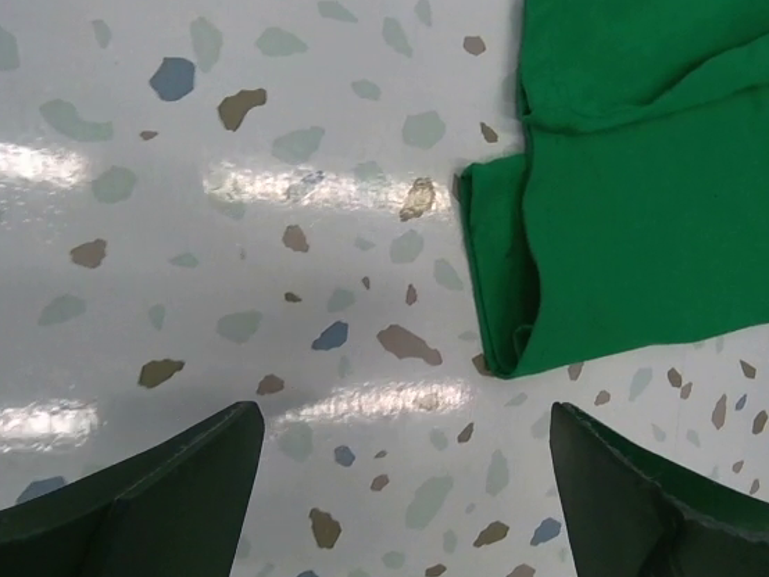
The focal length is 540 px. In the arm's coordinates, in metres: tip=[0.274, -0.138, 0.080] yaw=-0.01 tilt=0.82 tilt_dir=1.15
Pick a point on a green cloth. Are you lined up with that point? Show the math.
Green cloth: at (682, 201)
Spot straight below the gripper: (337, 368)
Gap right in the picture ≈ 0.181 m
Gap up in the picture ≈ 0.075 m
Picture right, in the arm's axes = (cos(yaw), sin(yaw)) = (cos(-0.01), sin(-0.01)) = (1.000, -0.010)
Picture up, in the arm's axes = (-sin(yaw), cos(yaw)) = (0.010, 1.000)
Move = gap right × picture right + gap up × picture up = 0.181 × (1.000, -0.010) + 0.075 × (0.010, 1.000) = (0.182, 0.073) m
Target = tip + move = (0.274, -0.138) + (0.182, 0.073) = (0.456, -0.065) m
Distance to move = √(0.182² + 0.073²) = 0.196 m
Lined up (within 0.02 m)? 0.196 ≥ 0.02, so no
